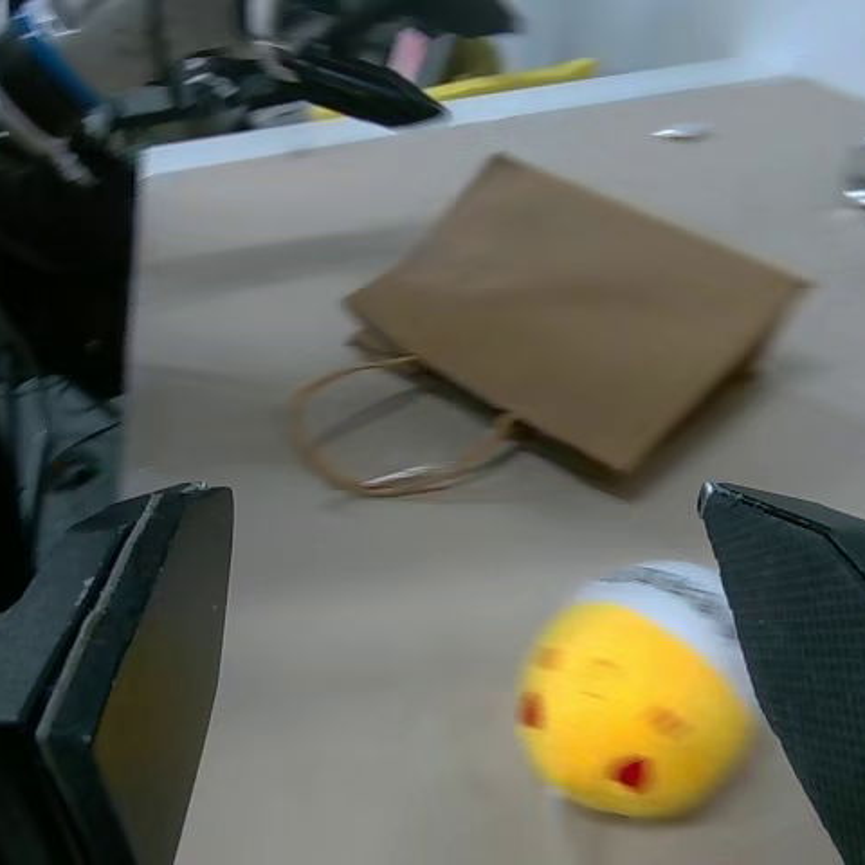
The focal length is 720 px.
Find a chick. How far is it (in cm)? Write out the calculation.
Position in the image: (635, 694)
Opposite edges: (596, 581), (667, 817)
Apparent size = sqrt((667 - 596)^2 + (817 - 581)^2) = 246 px
Real size: about 6.7 cm
Depth = focal length * real size / apparent size = 720 * 6.7 / 246 = 19.6 cm
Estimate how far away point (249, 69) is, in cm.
34.7
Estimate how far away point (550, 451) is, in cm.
34.5
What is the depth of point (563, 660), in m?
0.201
